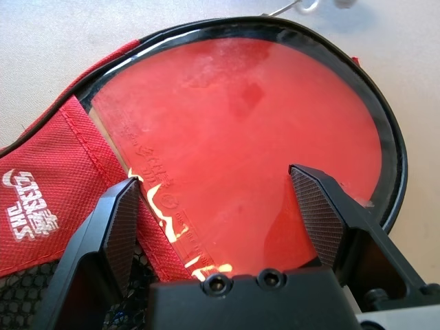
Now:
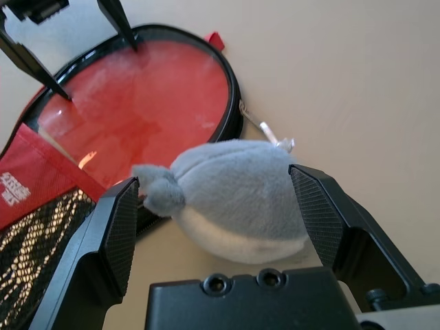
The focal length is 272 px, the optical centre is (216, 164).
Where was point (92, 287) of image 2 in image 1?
on the gripper
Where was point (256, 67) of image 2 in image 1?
[421, 125]
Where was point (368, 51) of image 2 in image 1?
out of view
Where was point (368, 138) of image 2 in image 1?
out of view
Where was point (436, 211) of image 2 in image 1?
out of view
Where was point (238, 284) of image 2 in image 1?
on the gripper
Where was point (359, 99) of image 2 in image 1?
out of view
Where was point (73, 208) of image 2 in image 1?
hidden
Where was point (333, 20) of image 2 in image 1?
out of view
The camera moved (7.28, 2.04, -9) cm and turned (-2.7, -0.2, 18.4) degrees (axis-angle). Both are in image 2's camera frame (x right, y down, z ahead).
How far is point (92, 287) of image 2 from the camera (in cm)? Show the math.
Match in image 1: it moves with the camera, so can't triangulate
Depth ≈ 8.1 cm
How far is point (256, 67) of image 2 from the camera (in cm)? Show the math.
Match in image 1: (421, 125)
Lens distortion: small
Corrected for the turn = (421, 125) rotated by (2.7, 0.2, -18.4) degrees = (400, 48)
Disparity in x = 400 − 256 = 144 px
Pixels from centre = 400 − 216 = 184 px
Depth = (focal length × move right − pixels from centre × move ahead) / disparity = (272 × 7.28 − 184 × (-9)) / 144 = (1980.16 − (-1656)) / 144 = 3636.16 / 144 = 25.3 cm
